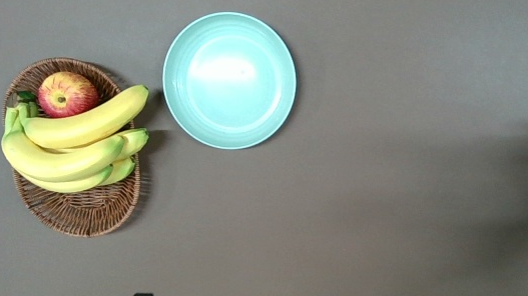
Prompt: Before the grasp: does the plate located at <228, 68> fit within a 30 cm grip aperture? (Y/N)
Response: Y

